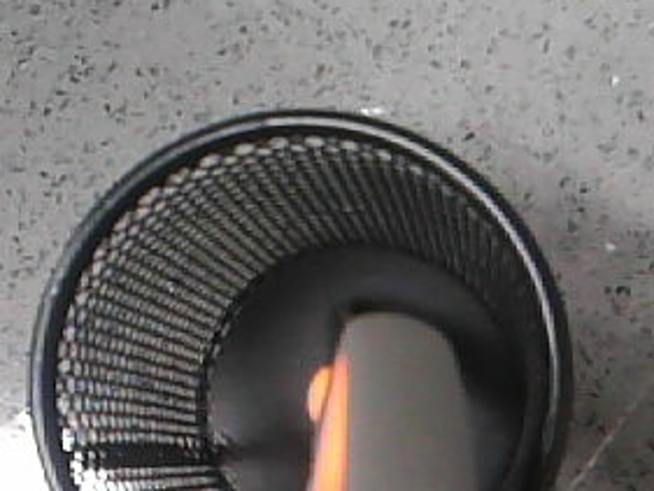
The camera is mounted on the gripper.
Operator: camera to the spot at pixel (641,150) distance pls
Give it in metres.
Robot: About 0.279 m
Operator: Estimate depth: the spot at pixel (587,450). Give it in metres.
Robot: About 0.266 m
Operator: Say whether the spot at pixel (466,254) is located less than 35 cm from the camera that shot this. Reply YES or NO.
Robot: YES
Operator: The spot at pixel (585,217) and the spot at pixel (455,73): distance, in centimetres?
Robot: About 4.9 cm
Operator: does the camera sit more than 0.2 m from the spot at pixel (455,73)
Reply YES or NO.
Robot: YES
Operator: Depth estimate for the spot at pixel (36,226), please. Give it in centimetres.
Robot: About 29.7 cm
